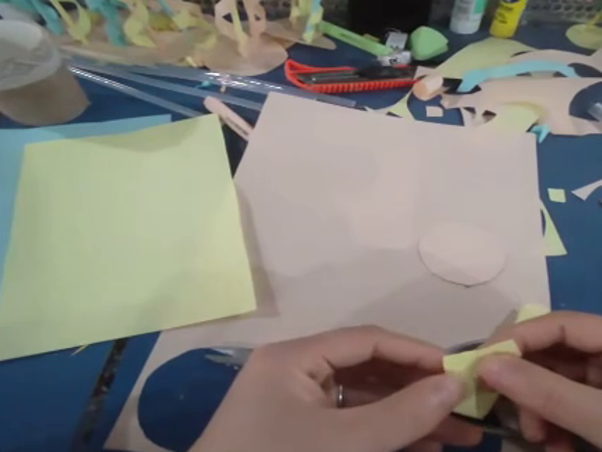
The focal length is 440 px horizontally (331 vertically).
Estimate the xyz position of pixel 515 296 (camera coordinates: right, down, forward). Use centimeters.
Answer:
(12.6, 5.5, 24.6)

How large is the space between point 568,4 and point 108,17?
42.3 centimetres

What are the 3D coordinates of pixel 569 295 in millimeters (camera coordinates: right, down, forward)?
(159, 55, 244)

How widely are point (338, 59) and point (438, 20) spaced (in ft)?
0.43

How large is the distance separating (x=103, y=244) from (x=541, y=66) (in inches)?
14.82

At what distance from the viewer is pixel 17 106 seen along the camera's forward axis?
0.34 meters

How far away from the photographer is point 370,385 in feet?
0.67

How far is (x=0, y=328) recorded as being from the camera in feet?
0.88

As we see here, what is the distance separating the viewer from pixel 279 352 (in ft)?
0.61

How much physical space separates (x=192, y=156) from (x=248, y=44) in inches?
6.60

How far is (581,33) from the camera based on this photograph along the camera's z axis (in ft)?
1.24

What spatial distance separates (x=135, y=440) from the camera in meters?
0.23

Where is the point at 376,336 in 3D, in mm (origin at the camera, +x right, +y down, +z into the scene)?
(33, 60, 186)

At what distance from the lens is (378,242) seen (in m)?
0.28

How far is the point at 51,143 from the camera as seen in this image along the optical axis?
0.35 m

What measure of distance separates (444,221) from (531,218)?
0.06 m

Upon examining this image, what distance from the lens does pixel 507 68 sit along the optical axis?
342mm

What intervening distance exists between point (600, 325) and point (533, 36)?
1.484 feet
